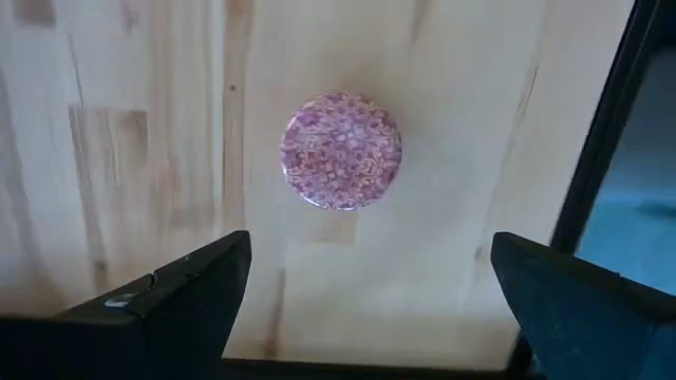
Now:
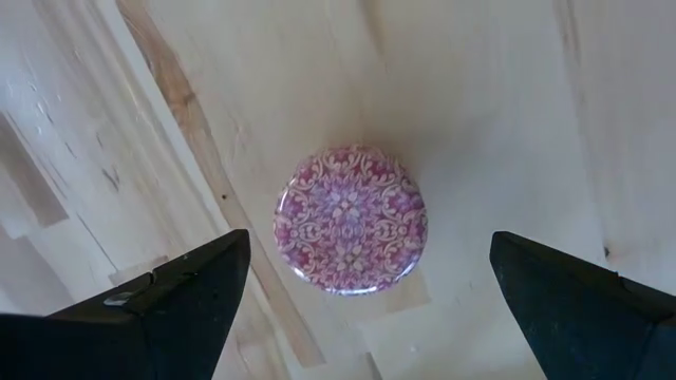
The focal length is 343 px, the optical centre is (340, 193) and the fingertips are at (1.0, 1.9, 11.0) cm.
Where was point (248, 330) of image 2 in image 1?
[190, 211]
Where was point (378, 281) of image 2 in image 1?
[343, 202]
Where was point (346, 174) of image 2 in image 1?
[363, 113]
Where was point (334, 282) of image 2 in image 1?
[310, 189]
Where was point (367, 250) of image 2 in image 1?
[347, 175]
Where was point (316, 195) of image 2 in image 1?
[334, 118]
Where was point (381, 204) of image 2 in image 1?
[375, 146]
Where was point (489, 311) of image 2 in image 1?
[388, 268]
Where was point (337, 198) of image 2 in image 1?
[347, 127]
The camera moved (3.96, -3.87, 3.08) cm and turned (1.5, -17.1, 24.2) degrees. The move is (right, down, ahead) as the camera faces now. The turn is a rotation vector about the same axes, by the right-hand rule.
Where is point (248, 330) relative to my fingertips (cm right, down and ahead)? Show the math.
In image 1: (190, 211)
Lens distortion: small
With the camera's turn undone = (190, 211) rotated by (-1.5, 17.1, -24.2) degrees = (318, 254)
Shift in y = 254 - 330 = -76 px
Pixels from centre = 254 - 193 = 61 px
Depth = (focal length * move down - pixels from centre * move ahead) / shift = (343 * (-3.87) - 61 * 3.08) / (-76) = (-1327.41 - 187.88) / (-76) = -1515.29 / (-76) = 19.9 cm
Right of the camera = (x - centre x) * depth / focal length = (248 - 340) * 19.9 / 343 = -5.3 cm
Down from the camera = (y - centre y) * depth / focal length = (330 - 193) * 19.9 / 343 = 7.9 cm
From the fingertips = (right, down, depth) - fingertips = (-5.3, 7.9, 19.9) - (1.0, 1.9, 11.0) = (-6.3, 6.0, 8.9) cm
Would closing now pinch that exact spot? no
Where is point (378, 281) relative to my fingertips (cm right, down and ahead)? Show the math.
In image 1: (343, 202)
Lens distortion: small
With the camera's turn undone = (343, 202) rotated by (-1.5, 17.1, -24.2) degrees = (451, 187)
Shift in y = 187 - 281 = -94 px
Pixels from centre = 187 - 193 = -6 px
Depth = (focal length * move down - pixels from centre * move ahead) / shift = (343 * (-3.87) - (-6) * 3.08) / (-94) = (-1327.41 - (-18.48)) / (-94) = -1308.93 / (-94) = 13.9 cm
Right of the camera = (x - centre x) * depth / focal length = (378 - 340) * 13.9 / 343 = 1.5 cm
Down from the camera = (y - centre y) * depth / focal length = (281 - 193) * 13.9 / 343 = 3.6 cm
From the fingertips = (right, down, depth) - fingertips = (1.5, 3.6, 13.9) - (1.0, 1.9, 11.0) = (0.5, 1.7, 2.9) cm
Would closing now pinch that exact spot? no
